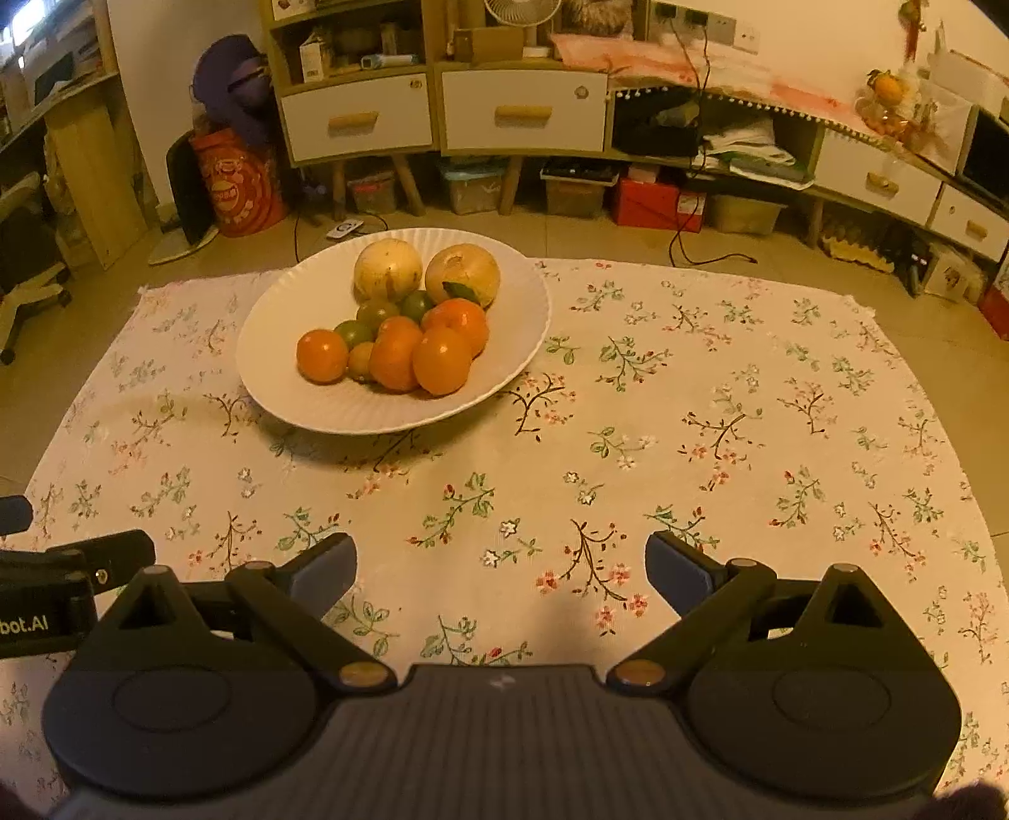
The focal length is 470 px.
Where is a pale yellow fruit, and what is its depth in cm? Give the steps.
Location: (460, 272)
Edges: (427, 269), (500, 279)
Span in the image = √((500 − 427)² + (279 − 269)²) = 74 px
Real span ≈ 4.9 cm
Depth = focal length × real span / span in the image = 470 × 4.9 / 74 = 31.1 cm
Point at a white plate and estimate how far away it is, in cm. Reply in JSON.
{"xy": [313, 294], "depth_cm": 32.8}
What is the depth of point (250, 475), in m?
0.26
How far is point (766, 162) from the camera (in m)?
0.84
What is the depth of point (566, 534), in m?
0.23
